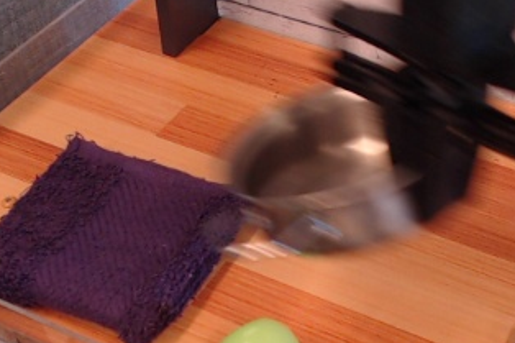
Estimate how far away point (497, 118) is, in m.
0.35
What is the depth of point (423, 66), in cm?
34.6
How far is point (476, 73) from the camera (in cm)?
33.7
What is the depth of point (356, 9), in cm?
37.9
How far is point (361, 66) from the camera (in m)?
0.38
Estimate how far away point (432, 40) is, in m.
0.34
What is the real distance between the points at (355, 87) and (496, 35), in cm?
5.9
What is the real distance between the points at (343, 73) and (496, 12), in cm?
6.6
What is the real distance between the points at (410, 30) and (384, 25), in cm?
2.4
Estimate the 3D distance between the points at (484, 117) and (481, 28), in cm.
3.1
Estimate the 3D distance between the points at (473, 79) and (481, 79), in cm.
0.3
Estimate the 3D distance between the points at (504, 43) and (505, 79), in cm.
3.1
